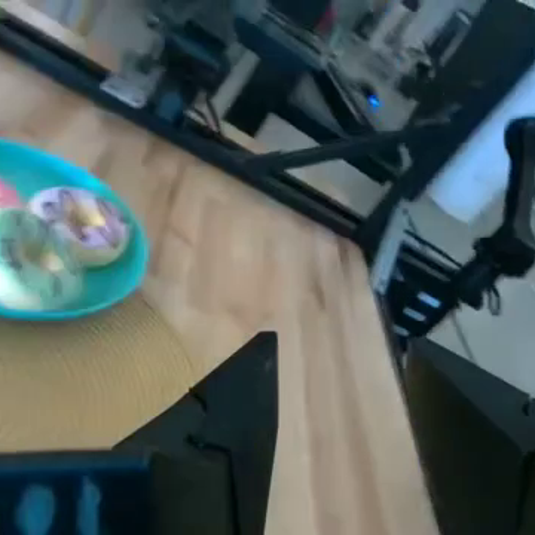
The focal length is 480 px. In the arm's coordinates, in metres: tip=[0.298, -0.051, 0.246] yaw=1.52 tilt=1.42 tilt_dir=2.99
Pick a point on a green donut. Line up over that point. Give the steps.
Green donut: at (21, 260)
Where the gripper would land: below the image
Offset right in the image ≈ -0.121 m
Offset up in the image ≈ 0.196 m
Image right, in the arm's axes = (cos(yaw), sin(yaw)) = (cos(1.52), sin(1.52)) = (0.051, 0.999)
Image up, in the arm's axes = (-sin(yaw), cos(yaw)) = (-0.999, 0.051)
Move = offset right × image right + offset up × image up = -0.121 × (0.051, 0.999) + 0.196 × (-0.999, 0.051) = (-0.202, -0.111) m
Target = tip + move = (0.298, -0.051) + (-0.202, -0.111) = (0.096, -0.162) m
Length of the move = √((-0.202)² + (-0.111)²) = 0.230 m
Lined up to begin with (within 0.02 m)? 0.230 ≥ 0.02, so no
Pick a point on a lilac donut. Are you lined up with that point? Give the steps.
Lilac donut: at (88, 220)
Where the gripper would land: below the image
Offset right in the image ≈ -0.109 m
Offset up in the image ≈ 0.286 m
Image right, in the arm's axes = (cos(yaw), sin(yaw)) = (cos(1.52), sin(1.52)) = (0.051, 0.999)
Image up, in the arm's axes = (-sin(yaw), cos(yaw)) = (-0.999, 0.051)
Move = offset right × image right + offset up × image up = -0.109 × (0.051, 0.999) + 0.286 × (-0.999, 0.051) = (-0.291, -0.094) m
Target = tip + move = (0.298, -0.051) + (-0.291, -0.094) = (0.007, -0.145) m
Length of the move = √((-0.291)² + (-0.094)²) = 0.306 m
Lined up (within 0.02 m)? 0.306 ≥ 0.02, so no
